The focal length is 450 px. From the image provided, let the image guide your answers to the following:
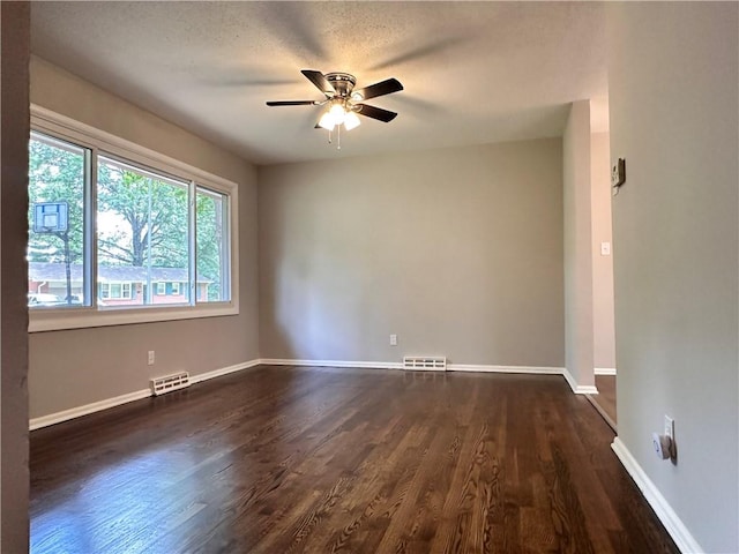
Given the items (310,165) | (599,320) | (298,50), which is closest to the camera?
(298,50)

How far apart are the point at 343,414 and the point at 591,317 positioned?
2.26m

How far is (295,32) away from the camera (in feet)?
9.05

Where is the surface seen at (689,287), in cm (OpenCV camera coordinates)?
(103, 4, 146)

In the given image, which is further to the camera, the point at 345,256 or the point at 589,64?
the point at 345,256

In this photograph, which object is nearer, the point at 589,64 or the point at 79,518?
the point at 79,518

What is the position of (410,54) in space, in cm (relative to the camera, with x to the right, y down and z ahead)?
(27, -148, 303)

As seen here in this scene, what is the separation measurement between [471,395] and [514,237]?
195 centimetres

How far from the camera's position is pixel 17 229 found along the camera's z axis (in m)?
0.78

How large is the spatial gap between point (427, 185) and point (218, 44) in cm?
289

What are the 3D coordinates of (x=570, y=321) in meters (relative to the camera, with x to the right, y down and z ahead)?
(1.90, 0.42, 4.28)

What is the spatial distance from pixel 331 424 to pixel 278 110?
2658 millimetres

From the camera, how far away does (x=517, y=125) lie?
4.43 m

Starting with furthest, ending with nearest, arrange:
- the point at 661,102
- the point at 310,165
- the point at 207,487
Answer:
the point at 310,165 → the point at 207,487 → the point at 661,102

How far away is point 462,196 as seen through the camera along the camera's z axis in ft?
16.8

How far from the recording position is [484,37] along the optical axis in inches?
111

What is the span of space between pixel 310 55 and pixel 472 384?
312cm

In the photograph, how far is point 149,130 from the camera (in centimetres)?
402

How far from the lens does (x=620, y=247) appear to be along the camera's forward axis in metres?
2.34

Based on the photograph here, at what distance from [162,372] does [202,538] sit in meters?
2.80

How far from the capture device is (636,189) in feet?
6.68

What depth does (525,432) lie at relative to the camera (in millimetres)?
2844
